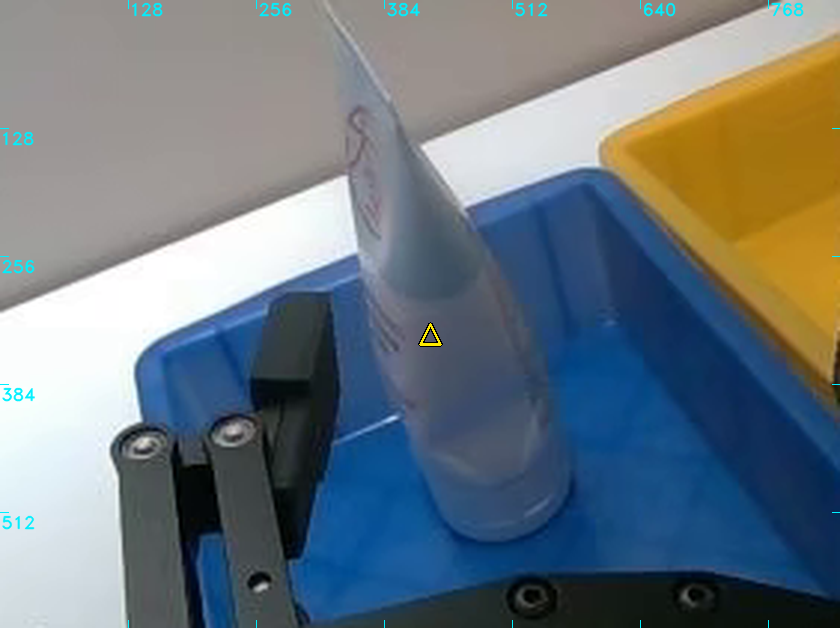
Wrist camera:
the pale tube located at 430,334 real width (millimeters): 38
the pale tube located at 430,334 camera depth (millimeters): 321
